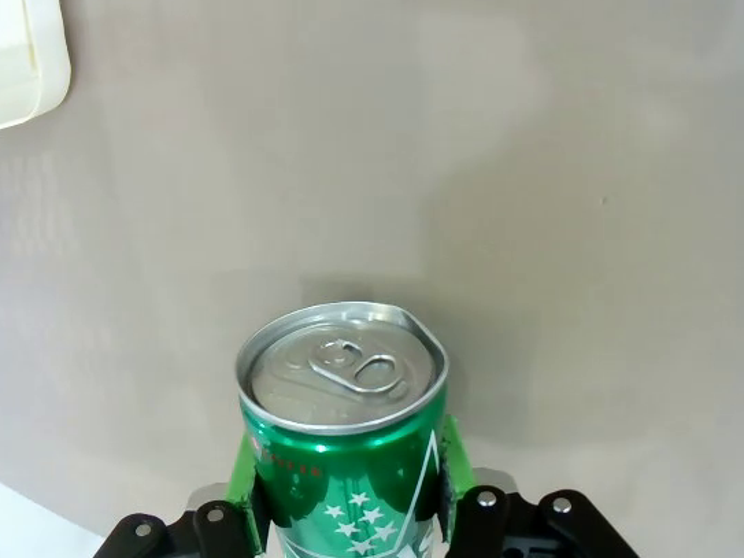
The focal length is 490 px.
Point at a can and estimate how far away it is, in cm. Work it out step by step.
Position in the image: (340, 380)
Endpoints: (256, 468), (436, 442)
Apparent span = √((436 - 256)² + (468 - 442)²) = 182 px
Physical span ≈ 4.5 cm
Distance from the camera = focal length × physical span / apparent span = 490 × 4.5 / 182 = 12.1 cm
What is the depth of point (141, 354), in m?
0.19
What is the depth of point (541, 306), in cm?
13.1
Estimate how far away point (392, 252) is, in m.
0.14
